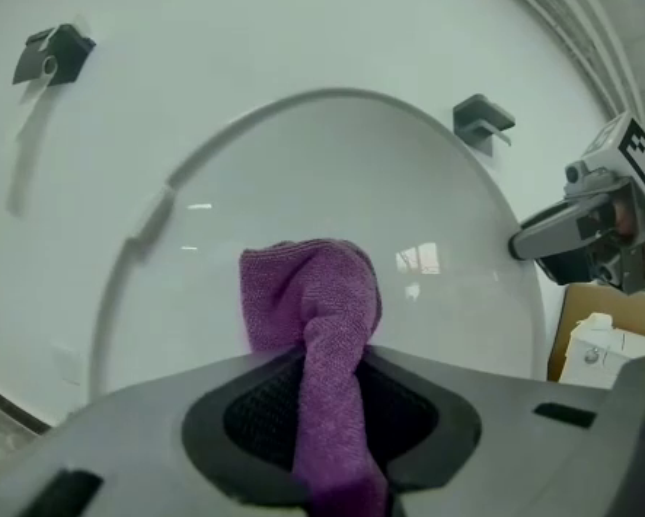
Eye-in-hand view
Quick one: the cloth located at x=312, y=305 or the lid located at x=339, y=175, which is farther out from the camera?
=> The more distant is the lid.
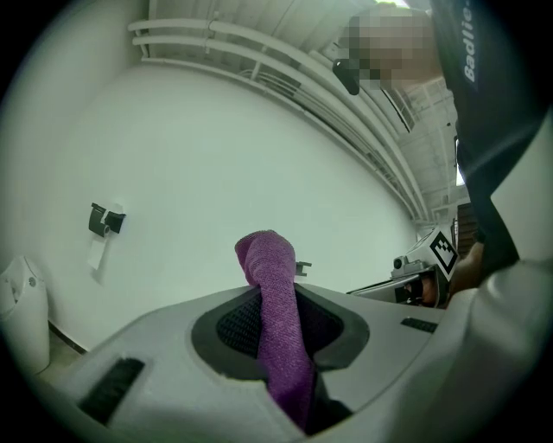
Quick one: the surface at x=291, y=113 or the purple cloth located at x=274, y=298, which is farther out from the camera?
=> The more distant is the surface at x=291, y=113.
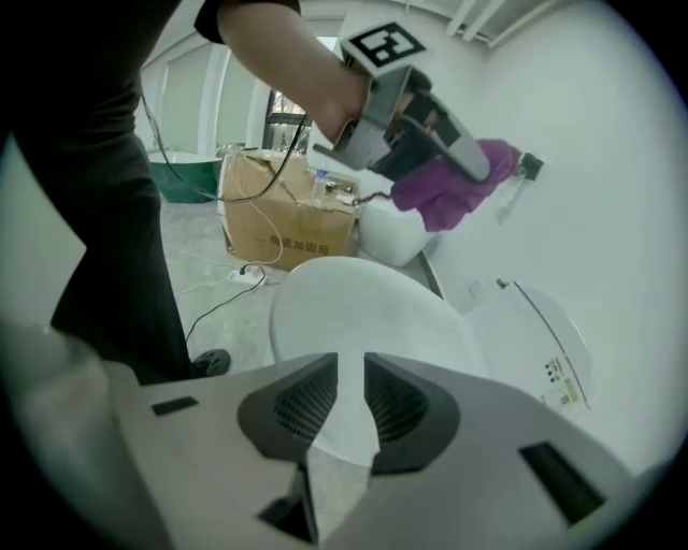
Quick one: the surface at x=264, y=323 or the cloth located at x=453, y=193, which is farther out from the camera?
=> The more distant is the surface at x=264, y=323.
